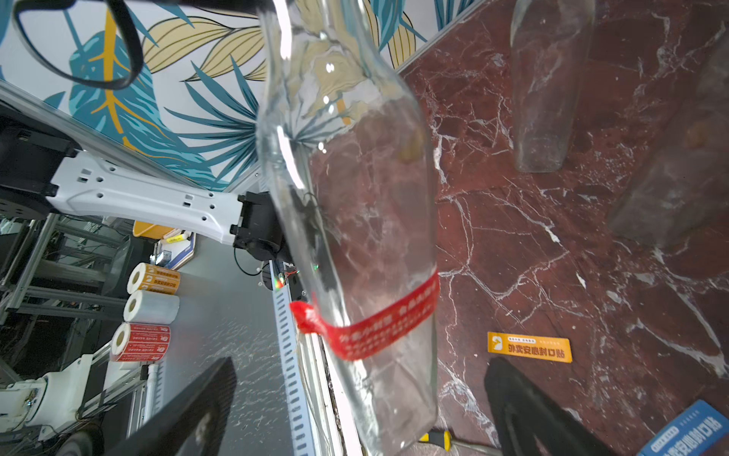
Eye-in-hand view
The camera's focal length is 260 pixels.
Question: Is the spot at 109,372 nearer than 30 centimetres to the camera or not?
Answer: Nope

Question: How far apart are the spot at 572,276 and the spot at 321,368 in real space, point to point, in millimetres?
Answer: 351 millimetres

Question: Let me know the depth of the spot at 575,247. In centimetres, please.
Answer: 29.1 centimetres

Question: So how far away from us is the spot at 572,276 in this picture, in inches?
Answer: 11.2 inches

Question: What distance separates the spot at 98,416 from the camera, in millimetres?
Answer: 659 millimetres

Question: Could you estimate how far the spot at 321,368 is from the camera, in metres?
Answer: 0.395 metres

